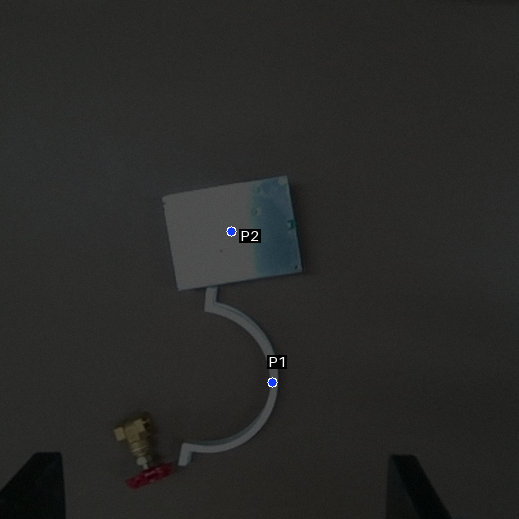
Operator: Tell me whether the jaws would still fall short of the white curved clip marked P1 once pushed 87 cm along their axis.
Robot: no
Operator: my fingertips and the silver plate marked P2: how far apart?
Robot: 41.3 cm
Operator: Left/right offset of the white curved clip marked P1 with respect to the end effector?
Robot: 2.4 cm right
